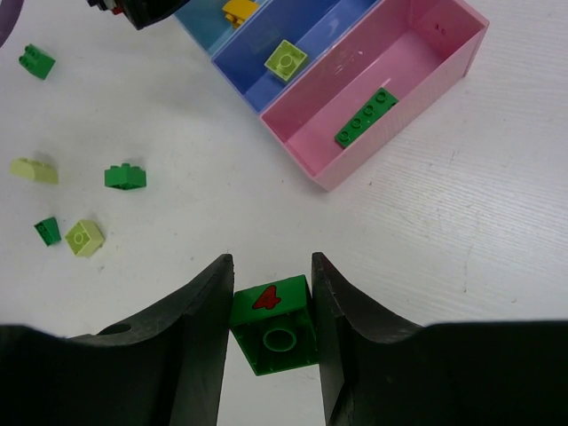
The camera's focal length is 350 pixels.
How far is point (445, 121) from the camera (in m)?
0.32
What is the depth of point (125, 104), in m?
0.43
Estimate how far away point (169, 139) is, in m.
0.41
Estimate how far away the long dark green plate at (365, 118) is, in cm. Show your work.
Real span ≈ 6.2 cm
Edges: (340, 143), (389, 94)
Span in pixels = √((389 − 340)² + (143 − 94)²) = 69 px
Depth = focal length × real span ÷ span in pixels = 350 × 6.2 ÷ 69 = 31.4 cm
